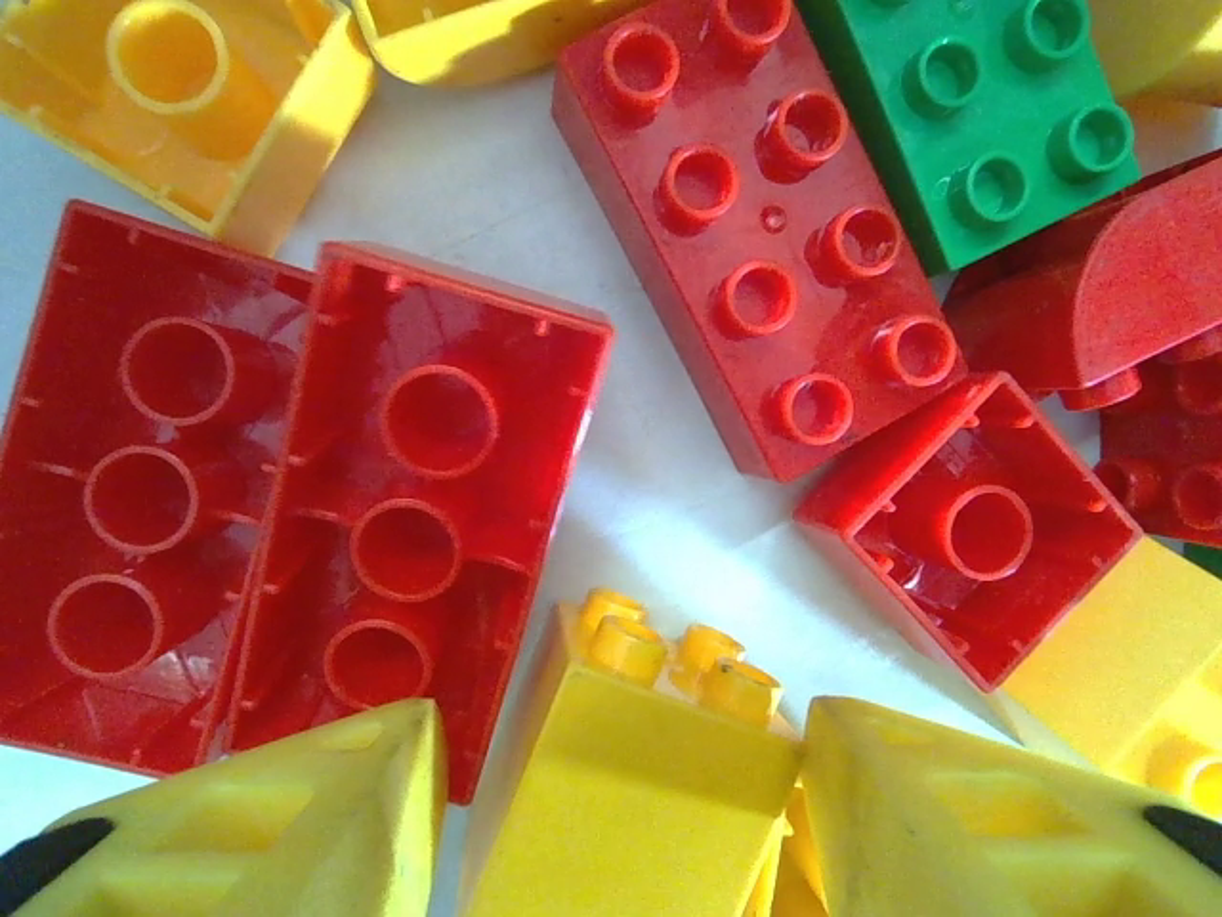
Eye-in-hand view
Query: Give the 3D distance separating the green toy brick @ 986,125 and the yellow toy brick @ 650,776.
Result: 9.5 cm.
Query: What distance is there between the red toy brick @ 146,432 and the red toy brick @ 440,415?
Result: 3.7 cm.
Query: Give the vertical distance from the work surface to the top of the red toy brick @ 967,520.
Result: 2.4 cm.
